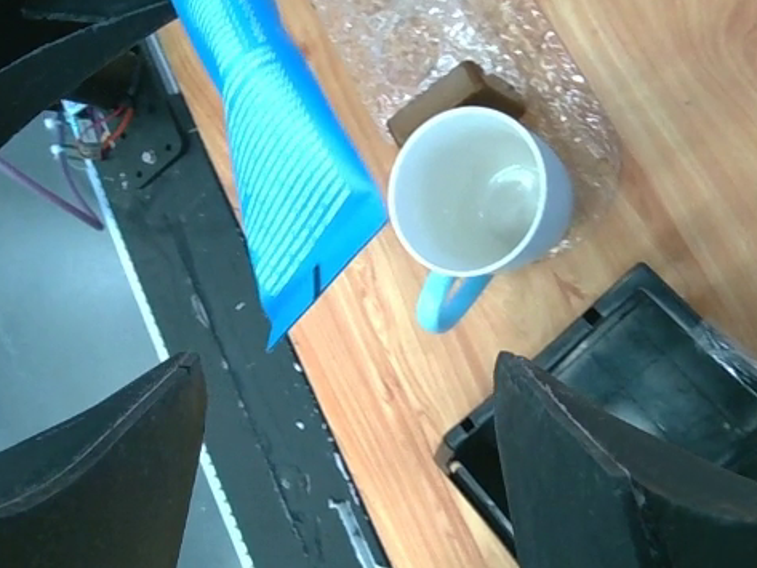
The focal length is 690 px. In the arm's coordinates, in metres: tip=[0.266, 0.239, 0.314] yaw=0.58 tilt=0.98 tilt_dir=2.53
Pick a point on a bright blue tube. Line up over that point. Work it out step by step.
Bright blue tube: pixel (312, 208)
Going straight down, the gripper lands at: (588, 314)
Error right in the picture ~ 0.010 m, after correcting for the viewing angle (in raw pixels, the point is left of the landing spot)
Error up in the picture ~ 0.032 m
Picture right, in the arm's axes = (cos(yaw), sin(yaw)) = (cos(0.58), sin(0.58)) = (0.836, 0.548)
Picture up, in the arm's axes = (-sin(yaw), cos(yaw)) = (-0.548, 0.836)
Move = error right * picture right + error up * picture up = 0.010 * (0.836, 0.548) + 0.032 * (-0.548, 0.836) = (-0.009, 0.032) m
Goal = tip + move = (0.266, 0.239) + (-0.009, 0.032) = (0.257, 0.271) m
Distance to move = sqrt((-0.009)**2 + 0.032**2) = 0.033 m
Lined up before moving (within 0.02 m)? 0.033 >= 0.02, so no
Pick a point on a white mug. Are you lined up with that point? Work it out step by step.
White mug: pixel (482, 189)
Going straight down, the gripper lands at: (588, 314)
Error right in the picture ~ -0.059 m
Error up in the picture ~ 0.077 m
Picture right, in the arm's axes = (cos(yaw), sin(yaw)) = (cos(0.58), sin(0.58)) = (0.836, 0.548)
Picture up, in the arm's axes = (-sin(yaw), cos(yaw)) = (-0.548, 0.836)
Move = error right * picture right + error up * picture up = -0.059 * (0.836, 0.548) + 0.077 * (-0.548, 0.836) = (-0.092, 0.032) m
Goal = tip + move = (0.266, 0.239) + (-0.092, 0.032) = (0.174, 0.271) m
Distance to move = sqrt((-0.092)**2 + 0.032**2) = 0.097 m
Lined up (within 0.02 m)? 0.097 >= 0.02, so no
